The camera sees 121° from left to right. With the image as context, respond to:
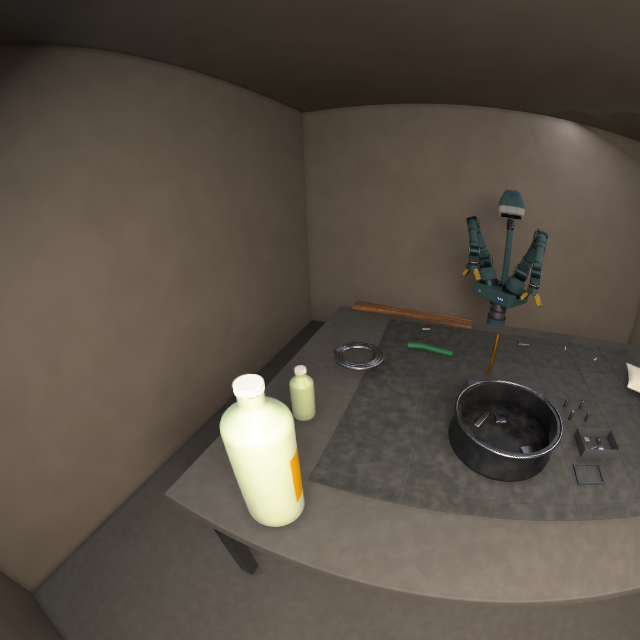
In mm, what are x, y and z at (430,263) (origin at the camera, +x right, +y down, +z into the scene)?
(1195, -611, 3106)

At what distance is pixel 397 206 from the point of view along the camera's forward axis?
3004mm

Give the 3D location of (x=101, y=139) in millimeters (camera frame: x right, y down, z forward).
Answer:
(-1121, -926, 1081)

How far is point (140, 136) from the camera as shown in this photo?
1.298 metres

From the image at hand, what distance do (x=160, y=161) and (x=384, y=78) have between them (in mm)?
1817

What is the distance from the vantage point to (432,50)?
4.207 feet

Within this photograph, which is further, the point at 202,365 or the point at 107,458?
the point at 202,365

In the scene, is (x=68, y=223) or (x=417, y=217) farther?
(x=417, y=217)

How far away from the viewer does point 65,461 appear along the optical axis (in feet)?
3.545

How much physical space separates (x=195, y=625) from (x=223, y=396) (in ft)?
5.873

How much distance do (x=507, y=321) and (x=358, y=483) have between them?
2.959 metres

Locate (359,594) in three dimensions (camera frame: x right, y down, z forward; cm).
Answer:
(18.6, 129.1, 101.1)

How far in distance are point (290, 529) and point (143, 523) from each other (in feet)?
4.269

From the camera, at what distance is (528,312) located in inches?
111.73

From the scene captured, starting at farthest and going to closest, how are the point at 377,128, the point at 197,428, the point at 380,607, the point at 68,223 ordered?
the point at 377,128 > the point at 197,428 > the point at 68,223 > the point at 380,607

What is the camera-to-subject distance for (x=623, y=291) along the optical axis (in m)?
2.216

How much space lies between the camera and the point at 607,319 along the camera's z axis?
7.915 ft

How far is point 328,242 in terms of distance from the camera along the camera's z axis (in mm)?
3469

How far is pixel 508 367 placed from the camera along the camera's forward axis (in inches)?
53.55

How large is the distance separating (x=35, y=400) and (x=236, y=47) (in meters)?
2.199

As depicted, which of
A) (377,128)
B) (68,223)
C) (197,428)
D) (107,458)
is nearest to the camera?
(68,223)

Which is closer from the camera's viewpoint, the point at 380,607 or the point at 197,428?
the point at 380,607

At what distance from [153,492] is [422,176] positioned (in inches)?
140.65
